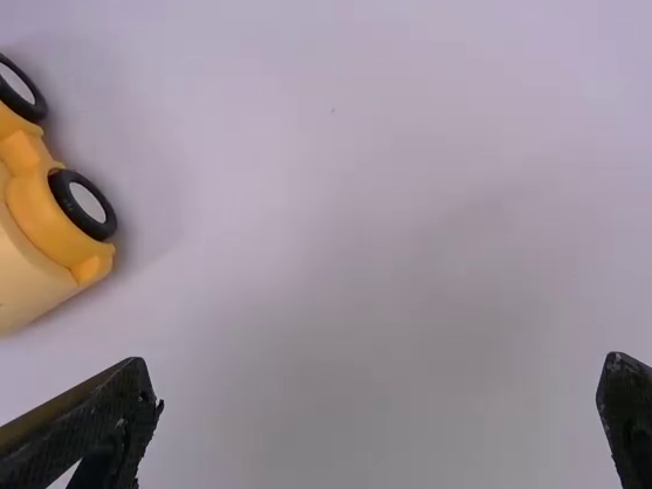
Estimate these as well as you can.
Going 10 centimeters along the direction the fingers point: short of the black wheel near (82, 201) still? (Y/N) N
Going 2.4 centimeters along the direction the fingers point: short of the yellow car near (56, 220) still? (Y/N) Y
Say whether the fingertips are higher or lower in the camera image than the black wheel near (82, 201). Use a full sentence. The fingertips are lower in the camera image.
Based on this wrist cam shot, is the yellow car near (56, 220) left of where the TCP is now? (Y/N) Y
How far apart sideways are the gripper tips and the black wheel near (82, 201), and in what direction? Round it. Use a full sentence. The off-center distance of the black wheel near (82, 201) from the gripper centerline is 0.09 meters left.
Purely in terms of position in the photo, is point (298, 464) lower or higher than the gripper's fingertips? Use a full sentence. Point (298, 464) is lower in the photo.
